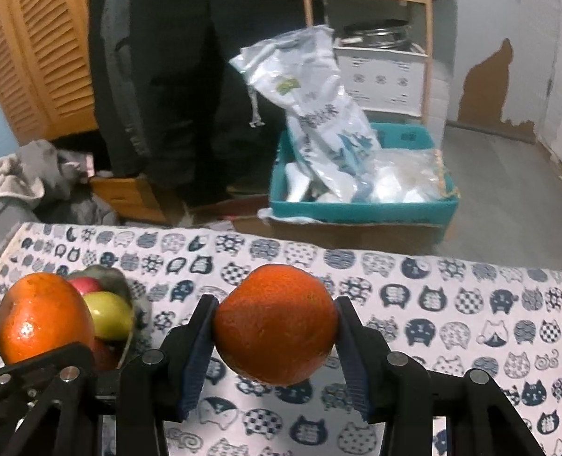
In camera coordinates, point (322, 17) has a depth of 71.9 cm.
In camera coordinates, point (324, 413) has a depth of 26.2 cm.
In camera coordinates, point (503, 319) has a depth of 28.2 cm.
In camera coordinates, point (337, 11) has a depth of 73.2 cm.
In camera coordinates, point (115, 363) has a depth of 28.9 cm.
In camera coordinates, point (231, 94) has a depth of 57.2 cm.
